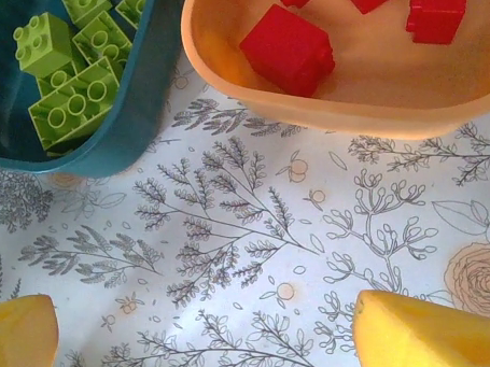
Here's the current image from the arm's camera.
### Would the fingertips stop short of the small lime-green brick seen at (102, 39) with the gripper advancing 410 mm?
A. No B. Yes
A. No

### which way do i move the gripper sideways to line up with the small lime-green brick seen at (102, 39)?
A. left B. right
A. left

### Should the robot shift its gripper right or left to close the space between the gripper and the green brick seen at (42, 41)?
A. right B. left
B. left

